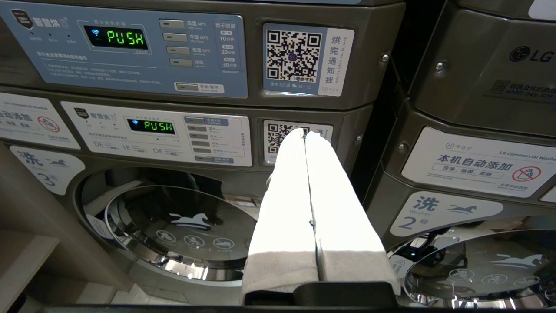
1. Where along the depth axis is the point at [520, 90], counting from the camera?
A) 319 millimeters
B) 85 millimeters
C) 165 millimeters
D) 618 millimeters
A)
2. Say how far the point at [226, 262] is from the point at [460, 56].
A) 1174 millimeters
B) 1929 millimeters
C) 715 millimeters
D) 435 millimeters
C)
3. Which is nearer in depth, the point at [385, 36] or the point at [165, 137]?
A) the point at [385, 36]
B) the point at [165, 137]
A)
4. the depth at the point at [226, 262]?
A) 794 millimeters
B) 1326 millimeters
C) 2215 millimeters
A)
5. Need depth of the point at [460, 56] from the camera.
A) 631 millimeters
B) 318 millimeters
B)
